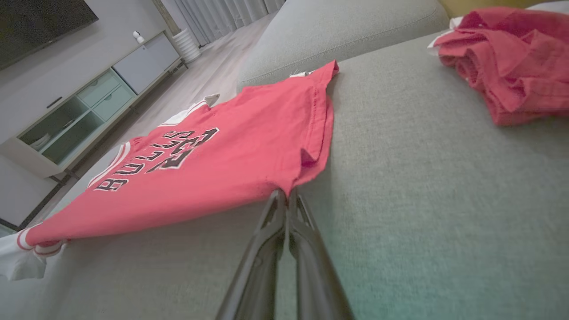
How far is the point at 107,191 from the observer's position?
0.831ft

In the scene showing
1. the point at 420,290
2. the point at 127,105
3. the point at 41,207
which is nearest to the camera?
the point at 420,290

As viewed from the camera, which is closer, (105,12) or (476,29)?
(476,29)

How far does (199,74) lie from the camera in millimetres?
2384

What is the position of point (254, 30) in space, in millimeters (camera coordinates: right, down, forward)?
(-394, -1917, 2810)

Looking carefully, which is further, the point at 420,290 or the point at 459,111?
the point at 459,111

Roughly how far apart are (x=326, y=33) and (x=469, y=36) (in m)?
0.433

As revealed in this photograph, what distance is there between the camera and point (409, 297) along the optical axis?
122 millimetres

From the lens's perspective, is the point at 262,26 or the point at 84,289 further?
the point at 262,26

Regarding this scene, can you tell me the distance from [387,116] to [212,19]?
13.753ft

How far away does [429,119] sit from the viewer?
0.188m

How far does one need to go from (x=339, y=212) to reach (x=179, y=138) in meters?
0.245

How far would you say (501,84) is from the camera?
14.6 cm

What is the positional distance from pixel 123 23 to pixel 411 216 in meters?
3.562

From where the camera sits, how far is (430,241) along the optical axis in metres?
0.133

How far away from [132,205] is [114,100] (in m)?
2.379

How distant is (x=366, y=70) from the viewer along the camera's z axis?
0.286 metres

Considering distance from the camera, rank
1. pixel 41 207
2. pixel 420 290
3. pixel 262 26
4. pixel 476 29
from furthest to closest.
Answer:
pixel 262 26
pixel 41 207
pixel 476 29
pixel 420 290

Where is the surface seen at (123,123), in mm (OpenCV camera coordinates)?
(-1736, -582, 2313)

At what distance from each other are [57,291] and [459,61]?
1.728ft

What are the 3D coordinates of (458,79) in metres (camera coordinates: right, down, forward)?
(0.169, -0.095, 0.206)

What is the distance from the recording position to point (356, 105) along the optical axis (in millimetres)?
239

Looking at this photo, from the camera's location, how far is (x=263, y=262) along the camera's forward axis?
6.8 cm
